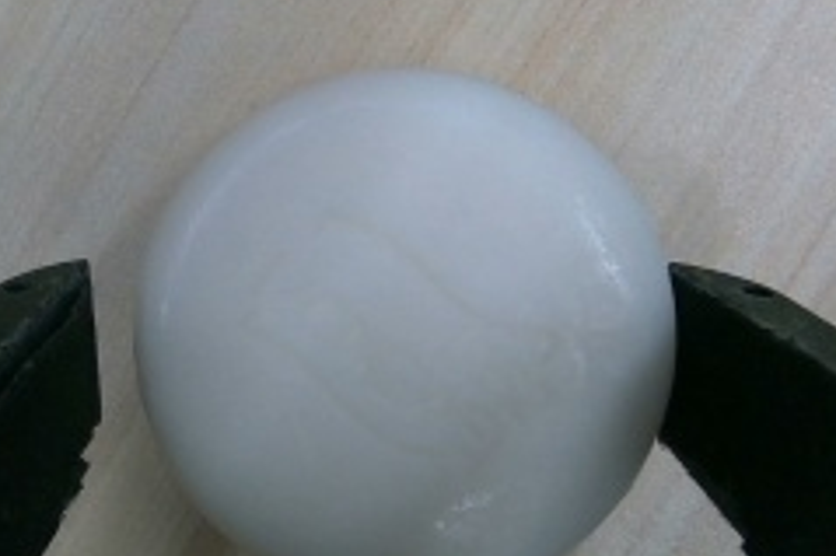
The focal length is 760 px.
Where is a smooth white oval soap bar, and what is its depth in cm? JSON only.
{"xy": [407, 302], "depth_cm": 7.3}
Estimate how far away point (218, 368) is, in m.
0.09
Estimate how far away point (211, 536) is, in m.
0.12
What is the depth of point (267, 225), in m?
0.08
